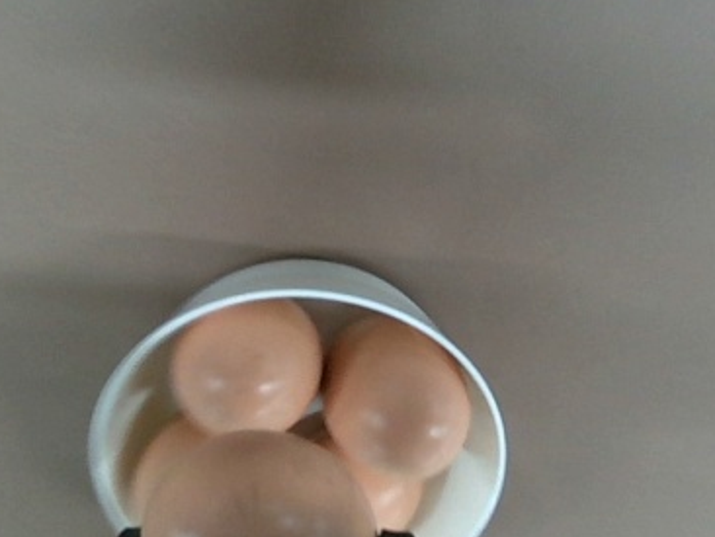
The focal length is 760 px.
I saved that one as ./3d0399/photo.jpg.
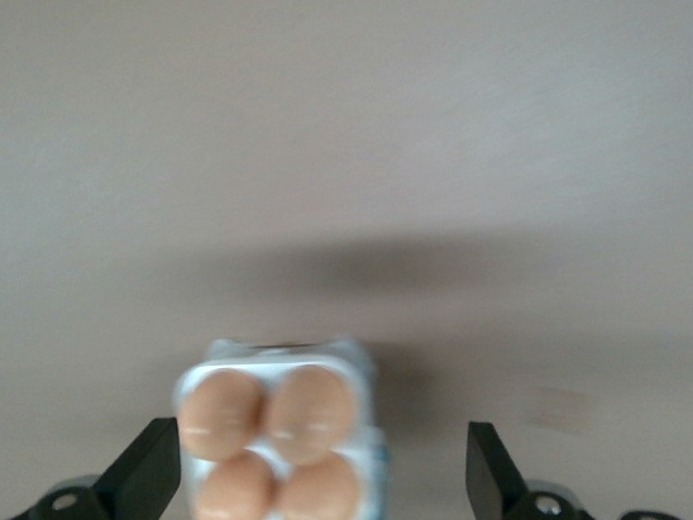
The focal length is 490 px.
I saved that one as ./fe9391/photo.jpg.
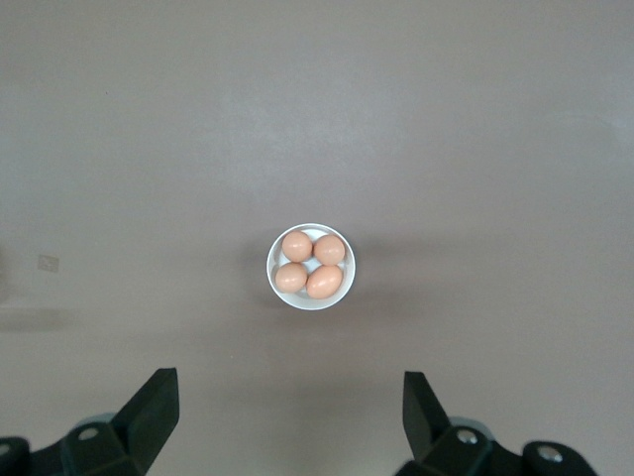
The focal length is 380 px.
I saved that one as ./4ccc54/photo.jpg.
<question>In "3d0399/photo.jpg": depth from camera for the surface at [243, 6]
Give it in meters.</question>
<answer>0.206</answer>
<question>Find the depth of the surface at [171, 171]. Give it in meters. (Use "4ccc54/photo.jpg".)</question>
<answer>0.543</answer>
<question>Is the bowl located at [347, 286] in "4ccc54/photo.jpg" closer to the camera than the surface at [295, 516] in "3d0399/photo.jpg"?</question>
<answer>no</answer>
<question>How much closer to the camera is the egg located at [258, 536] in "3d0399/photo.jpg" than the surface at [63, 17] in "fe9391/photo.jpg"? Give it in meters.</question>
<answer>0.159</answer>
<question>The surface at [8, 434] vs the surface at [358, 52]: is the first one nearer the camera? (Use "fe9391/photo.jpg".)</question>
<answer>no</answer>
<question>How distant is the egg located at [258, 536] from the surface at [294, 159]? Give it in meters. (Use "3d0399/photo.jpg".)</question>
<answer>0.122</answer>
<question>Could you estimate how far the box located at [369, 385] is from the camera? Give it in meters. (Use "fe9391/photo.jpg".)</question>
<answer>0.275</answer>
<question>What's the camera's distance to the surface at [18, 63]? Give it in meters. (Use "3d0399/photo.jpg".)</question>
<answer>0.209</answer>
